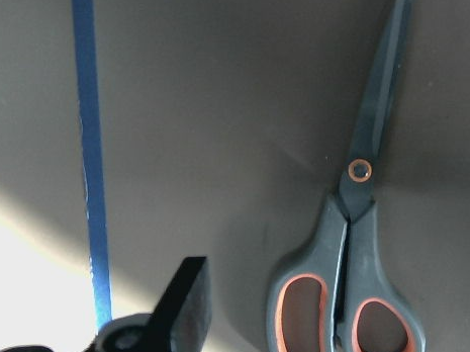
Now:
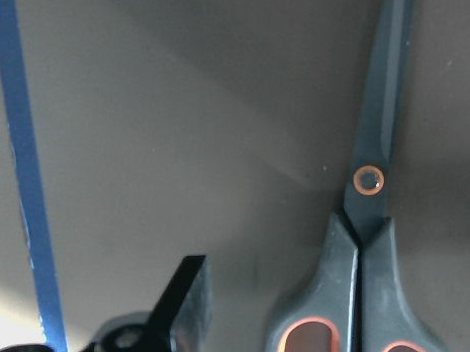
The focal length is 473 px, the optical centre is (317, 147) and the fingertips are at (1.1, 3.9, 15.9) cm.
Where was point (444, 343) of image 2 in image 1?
[409, 302]
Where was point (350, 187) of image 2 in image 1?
[345, 174]
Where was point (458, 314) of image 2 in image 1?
[422, 280]
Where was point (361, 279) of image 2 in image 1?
[348, 247]
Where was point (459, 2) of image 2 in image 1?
[442, 37]
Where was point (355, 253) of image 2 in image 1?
[345, 226]
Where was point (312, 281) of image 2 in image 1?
[310, 246]
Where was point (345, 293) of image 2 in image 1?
[334, 257]
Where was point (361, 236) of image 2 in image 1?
[350, 213]
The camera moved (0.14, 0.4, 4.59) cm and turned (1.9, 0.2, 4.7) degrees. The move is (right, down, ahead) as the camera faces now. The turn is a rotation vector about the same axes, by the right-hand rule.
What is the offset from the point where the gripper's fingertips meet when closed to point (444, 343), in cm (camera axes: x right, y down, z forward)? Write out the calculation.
Same point in image 1: (409, 302)
Lens distortion: small
Without the rotation = (409, 302) rotated by (-1.9, -0.2, -4.7) degrees = (421, 311)
Parallax in y = 311 - 343 = -32 px
Pixels from centre = 311 - 147 = 164 px
Depth = (focal length * move down - pixels from centre * move ahead) / parallax = (473 * 0.4 - 164 * 4.59) / (-32) = (189.2 - 752.76) / (-32) = -563.56 / (-32) = 17.6 cm
Right of the camera = (x - centre x) * depth / focal length = (444 - 317) * 17.6 / 473 = 4.7 cm
Down from the camera = (y - centre y) * depth / focal length = (343 - 147) * 17.6 / 473 = 7.3 cm
From the fingertips = (right, down, depth) - fingertips = (4.7, 7.3, 17.6) - (1.1, 3.9, 15.9) = (3.6, 3.4, 1.7) cm
Between the fingers? no
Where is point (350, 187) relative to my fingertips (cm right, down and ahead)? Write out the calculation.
Same point in image 1: (345, 174)
Lens distortion: small
Without the rotation = (345, 174) rotated by (-1.9, -0.2, -4.7) degrees = (346, 187)
Parallax in x = 346 - 350 = -4 px, too small to triangulate
Depth by eye ≈ 16.5 cm
Right of the camera = (x - centre x) * depth / focal length = (350 - 317) * 16.5 / 473 = 1.2 cm
Down from the camera = (y - centre y) * depth / focal length = (187 - 147) * 16.5 / 473 = 1.4 cm
From the fingertips = (right, down, depth) - fingertips = (1.2, 1.4, 16.5) - (1.1, 3.9, 15.9) = (0.1, -2.5, 0.6) cm
Between the fingers? no
